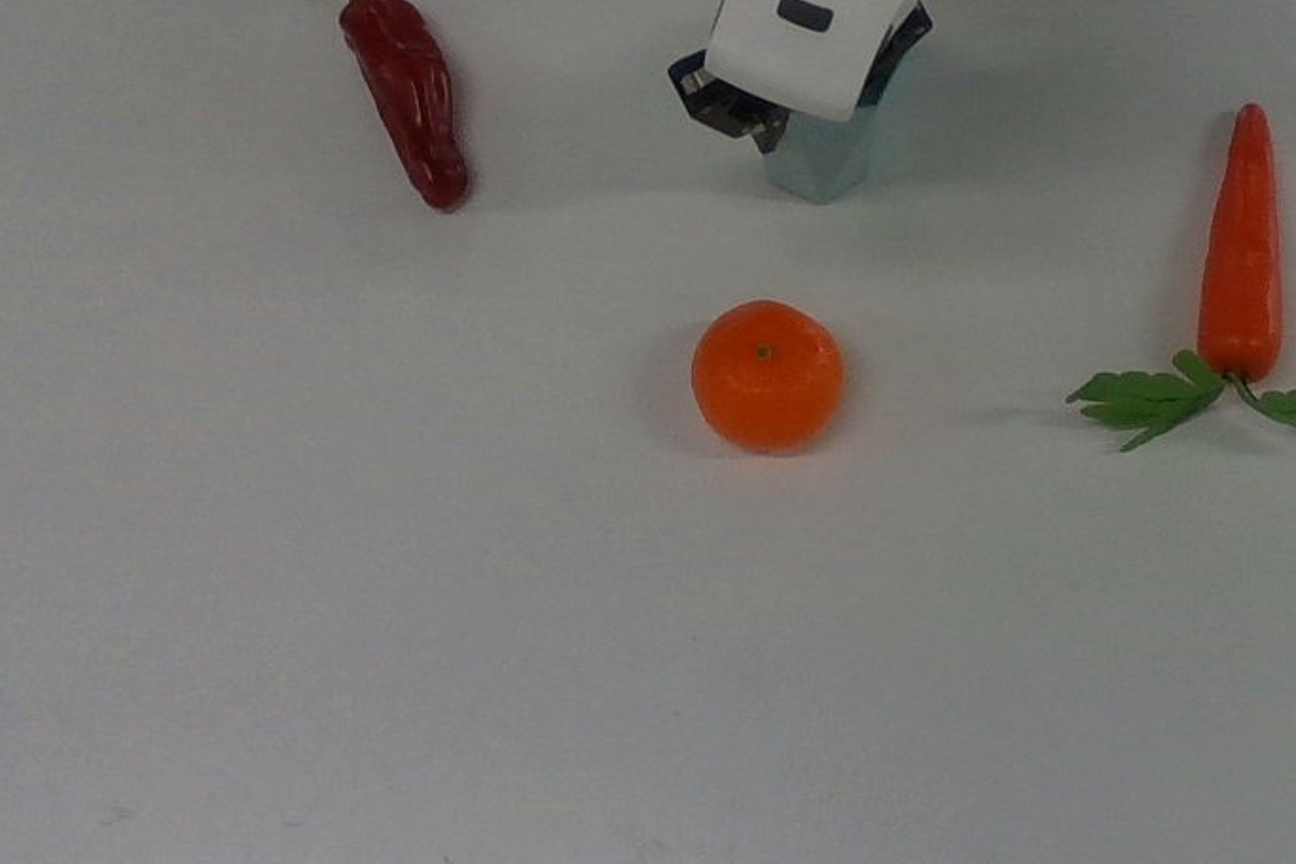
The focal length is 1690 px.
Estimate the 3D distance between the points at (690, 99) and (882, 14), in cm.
14.3
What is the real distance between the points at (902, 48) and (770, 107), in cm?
7.1
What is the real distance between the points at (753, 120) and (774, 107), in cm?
2.5
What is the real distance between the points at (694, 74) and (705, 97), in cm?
1.2
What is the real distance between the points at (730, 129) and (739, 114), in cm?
1.1
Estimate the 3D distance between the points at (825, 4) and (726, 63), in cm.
4.5
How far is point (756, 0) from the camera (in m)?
0.661
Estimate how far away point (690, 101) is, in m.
0.777
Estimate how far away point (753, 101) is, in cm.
82.9
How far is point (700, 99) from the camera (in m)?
0.776
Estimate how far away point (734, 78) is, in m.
0.666
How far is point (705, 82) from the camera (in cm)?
77.7
